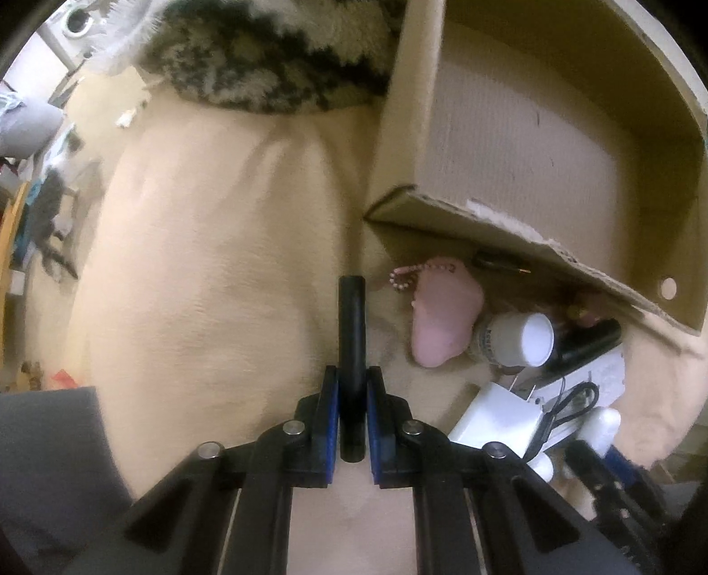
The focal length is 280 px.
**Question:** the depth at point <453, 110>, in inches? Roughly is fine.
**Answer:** I'd estimate 6 in.

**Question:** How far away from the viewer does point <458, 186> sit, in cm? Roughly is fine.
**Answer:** Somewhere near 15 cm.

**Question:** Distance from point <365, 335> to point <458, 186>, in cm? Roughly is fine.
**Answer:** approx 10 cm

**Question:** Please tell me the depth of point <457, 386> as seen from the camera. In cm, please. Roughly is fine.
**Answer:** Its depth is about 13 cm.

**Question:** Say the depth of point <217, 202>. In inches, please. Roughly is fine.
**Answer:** About 5 in.

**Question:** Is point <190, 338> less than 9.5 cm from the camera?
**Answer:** no

